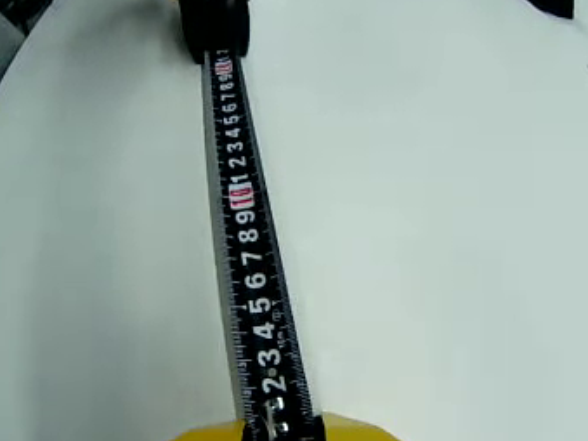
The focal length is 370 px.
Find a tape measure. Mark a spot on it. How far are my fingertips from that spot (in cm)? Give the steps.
Where the fingertips would meet: at (282, 414), depth ~ 12.5 cm
Tape measure: at (267, 367), depth ~ 12.7 cm
Forward = object depth - fingertip depth = 12.7 - 12.5 = 0.2 cm
Right of the fingertips ~ -0.5 cm
Down from the fingertips ~ -1.9 cm
Straight-line distance = sqrt(forward**2 + right**2 + down**2) = sqrt(0.2**2 + (-0.5)**2 + (-1.9)**2) = 2.0 cm
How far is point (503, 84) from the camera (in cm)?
21.1
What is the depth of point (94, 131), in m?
0.201
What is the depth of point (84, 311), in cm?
15.0
